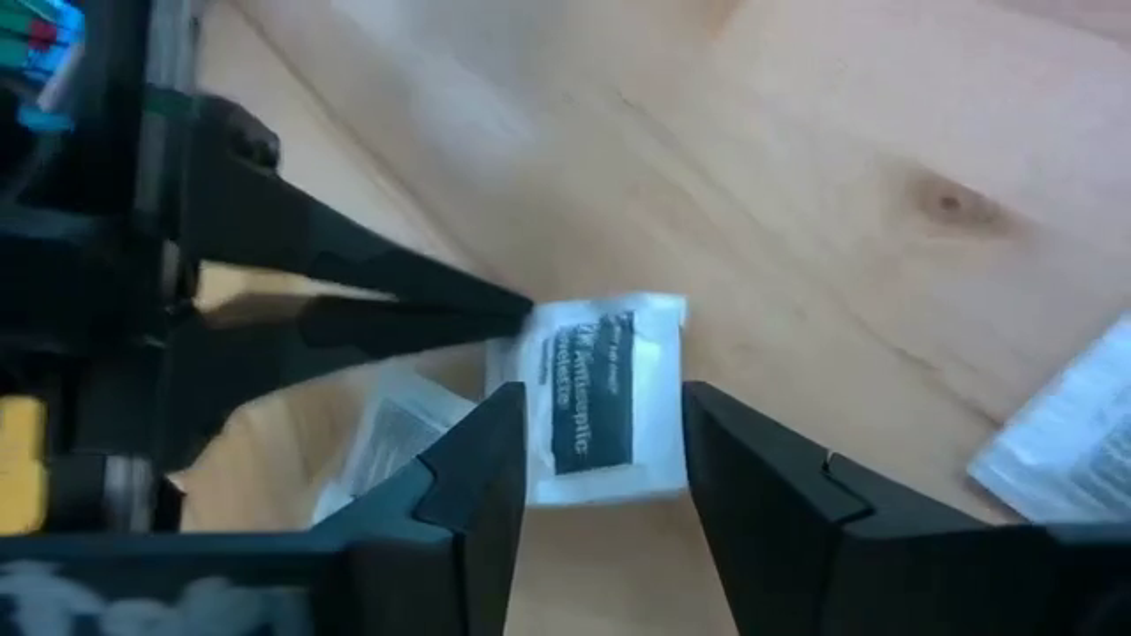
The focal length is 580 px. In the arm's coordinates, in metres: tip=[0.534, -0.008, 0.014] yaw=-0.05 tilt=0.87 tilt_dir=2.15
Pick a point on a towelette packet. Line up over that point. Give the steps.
Towelette packet: pixel (598, 398)
Going straight down, the gripper lands at: (639, 419)
Error right in the picture ≈ -0.008 m
Error up in the picture ≈ 0.005 m
Picture right, in the arm's axes = (cos(yaw), sin(yaw)) = (cos(-0.05), sin(-0.05)) = (0.999, -0.050)
Picture up, in the arm's axes = (-sin(yaw), cos(yaw)) = (0.050, 0.999)
Move = error right × picture right + error up × picture up = -0.008 × (0.999, -0.050) + 0.005 × (0.050, 0.999) = (-0.008, 0.005) m
New position = tip + move = (0.534, -0.008) + (-0.008, 0.005) = (0.526, -0.003) m
Length of the move = √((-0.008)² + 0.005²) = 0.009 m
Lined up to begin with (within 0.02 m)? 0.009 < 0.02, so yes
